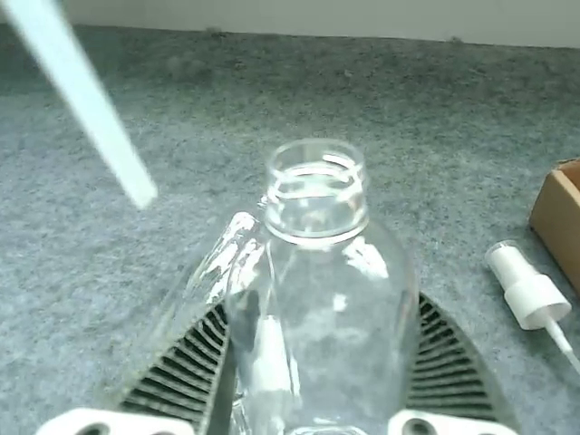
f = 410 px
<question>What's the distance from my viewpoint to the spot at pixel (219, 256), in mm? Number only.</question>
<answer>241</answer>
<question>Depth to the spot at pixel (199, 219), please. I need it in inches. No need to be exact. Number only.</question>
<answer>10</answer>
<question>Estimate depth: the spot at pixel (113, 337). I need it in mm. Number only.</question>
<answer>213</answer>
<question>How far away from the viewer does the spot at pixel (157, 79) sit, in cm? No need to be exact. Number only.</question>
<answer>38</answer>
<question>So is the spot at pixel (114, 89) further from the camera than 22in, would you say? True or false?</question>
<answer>false</answer>
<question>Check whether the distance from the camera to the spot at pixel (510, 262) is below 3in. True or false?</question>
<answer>false</answer>
